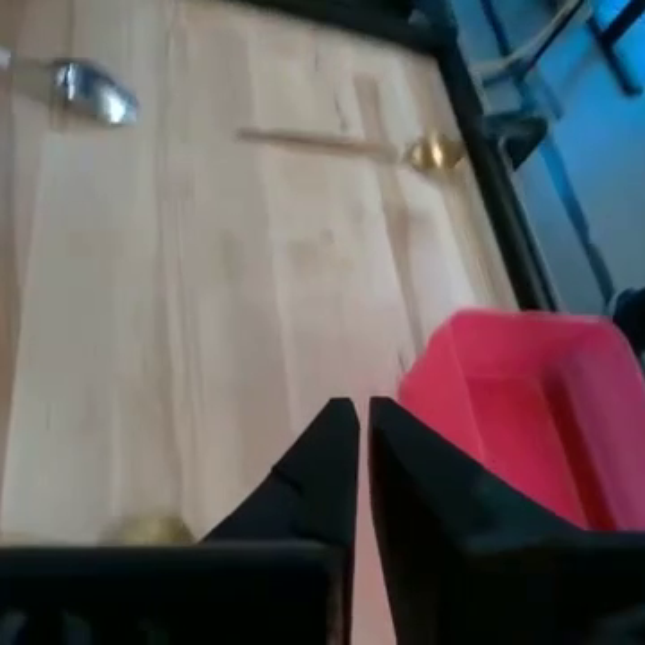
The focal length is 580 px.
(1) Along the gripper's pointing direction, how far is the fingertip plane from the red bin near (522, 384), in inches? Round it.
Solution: 10 in
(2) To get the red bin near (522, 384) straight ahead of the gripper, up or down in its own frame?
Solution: down
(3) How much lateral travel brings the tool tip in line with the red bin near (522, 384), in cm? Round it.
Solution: 13 cm to the right
